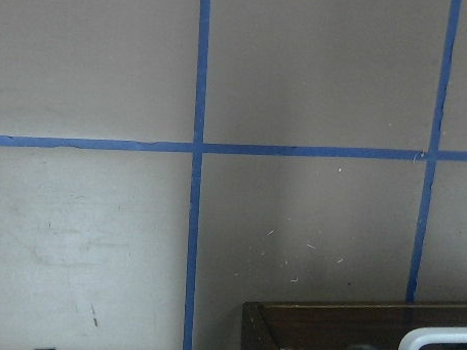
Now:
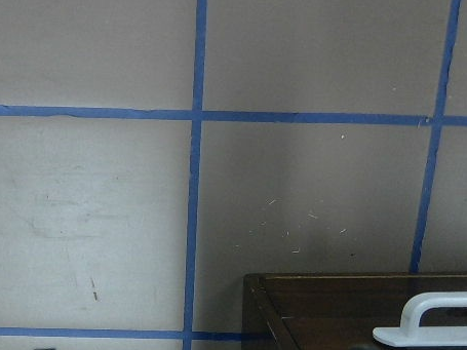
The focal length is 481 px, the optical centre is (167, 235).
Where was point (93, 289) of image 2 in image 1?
[94, 316]
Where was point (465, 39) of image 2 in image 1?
[458, 77]
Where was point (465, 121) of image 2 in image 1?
[459, 156]
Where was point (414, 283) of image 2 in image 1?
[410, 315]
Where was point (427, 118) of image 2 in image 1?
[422, 153]
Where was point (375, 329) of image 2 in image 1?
out of view
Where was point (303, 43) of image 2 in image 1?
[301, 79]
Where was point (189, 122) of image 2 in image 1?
[190, 154]
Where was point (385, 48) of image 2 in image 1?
[381, 85]
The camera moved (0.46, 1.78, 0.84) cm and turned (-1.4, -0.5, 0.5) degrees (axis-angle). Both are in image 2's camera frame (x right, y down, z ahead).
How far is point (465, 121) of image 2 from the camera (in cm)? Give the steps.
Match in image 1: (459, 156)
Lens distortion: small
With the camera's turn undone = (459, 156) rotated by (1.4, 0.5, -0.5) degrees = (465, 141)
Disparity in y = 141 − 121 = 20 px
Pixels from centre = 141 − 235 = -94 px
Depth = (focal length × move down − pixels from centre × move ahead) / disparity = (481 × 1.78 − (-94) × 0.84) / 20 = (856.18 − (-78.96)) / 20 = 935.14 / 20 = 46.8 cm
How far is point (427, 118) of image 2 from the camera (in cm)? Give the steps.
Match in image 1: (422, 153)
Lens distortion: small
With the camera's turn undone = (422, 153) rotated by (1.4, 0.5, -0.5) degrees = (428, 138)
Disparity in y = 138 − 118 = 20 px
Pixels from centre = 138 − 235 = -97 px
Depth = (focal length × move down − pixels from centre × move ahead) / disparity = (481 × 1.78 − (-97) × 0.84) / 20 = (856.18 − (-81.48)) / 20 = 937.66 / 20 = 46.9 cm
